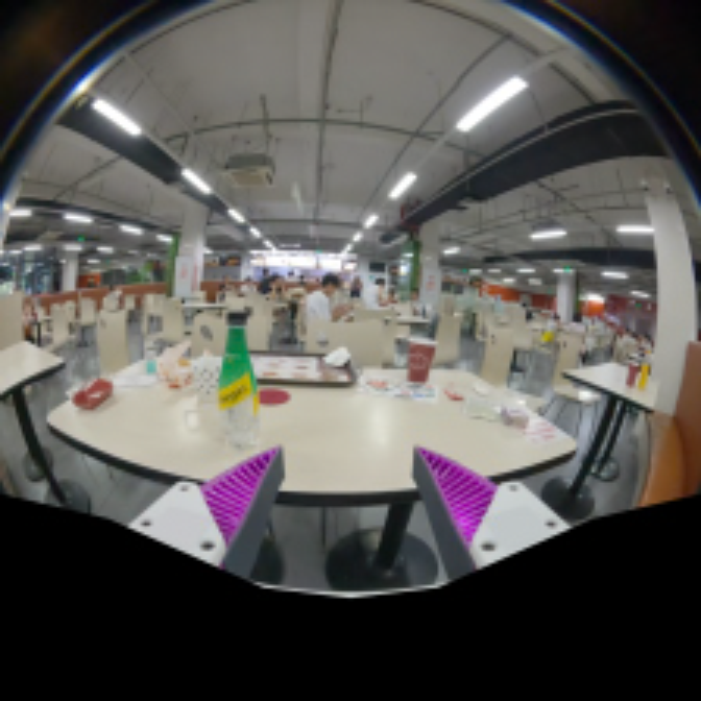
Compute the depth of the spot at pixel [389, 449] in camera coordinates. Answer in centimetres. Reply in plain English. The spot at pixel [389, 449] is at a depth of 43.9 centimetres.
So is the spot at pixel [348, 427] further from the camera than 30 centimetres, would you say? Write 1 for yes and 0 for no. 1
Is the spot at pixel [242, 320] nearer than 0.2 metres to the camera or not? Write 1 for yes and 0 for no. 0
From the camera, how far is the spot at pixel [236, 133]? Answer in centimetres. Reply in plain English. In this image, the depth of the spot at pixel [236, 133] is roughly 308.5 centimetres.
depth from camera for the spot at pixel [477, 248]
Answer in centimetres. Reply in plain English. The spot at pixel [477, 248] appears at a camera distance of 776.0 centimetres.
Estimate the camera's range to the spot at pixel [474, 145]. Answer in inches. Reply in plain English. In camera coordinates, the spot at pixel [474, 145] has a depth of 121.4 inches.
